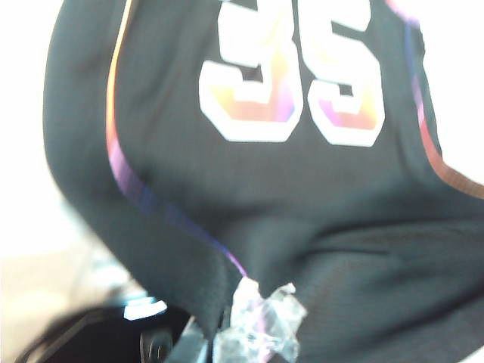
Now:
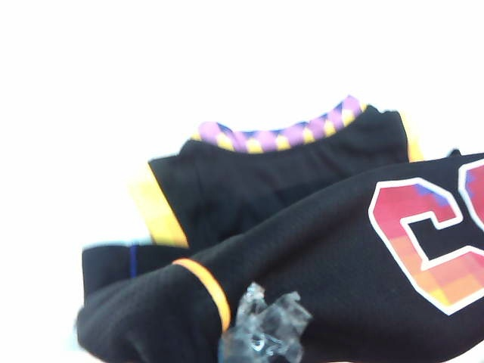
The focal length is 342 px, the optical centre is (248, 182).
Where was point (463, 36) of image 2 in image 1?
out of view
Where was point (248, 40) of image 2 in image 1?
out of view
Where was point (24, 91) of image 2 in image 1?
out of view
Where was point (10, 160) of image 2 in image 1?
out of view
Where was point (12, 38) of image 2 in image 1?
out of view
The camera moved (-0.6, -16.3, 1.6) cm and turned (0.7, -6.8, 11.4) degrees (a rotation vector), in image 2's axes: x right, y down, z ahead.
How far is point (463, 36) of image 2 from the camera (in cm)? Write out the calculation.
Same point in image 1: out of view, so can't triangulate
Depth ≈ 48.1 cm
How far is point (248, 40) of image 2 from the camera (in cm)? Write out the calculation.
Same point in image 1: out of view, so can't triangulate
Depth ≈ 33.3 cm
